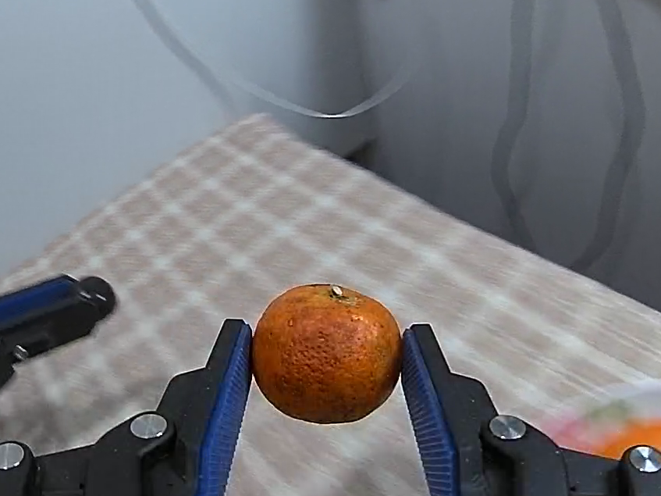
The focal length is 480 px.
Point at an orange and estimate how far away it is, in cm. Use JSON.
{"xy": [324, 342], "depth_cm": 10.5}
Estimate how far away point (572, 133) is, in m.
0.397
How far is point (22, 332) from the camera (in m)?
0.154
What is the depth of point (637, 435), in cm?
12.5
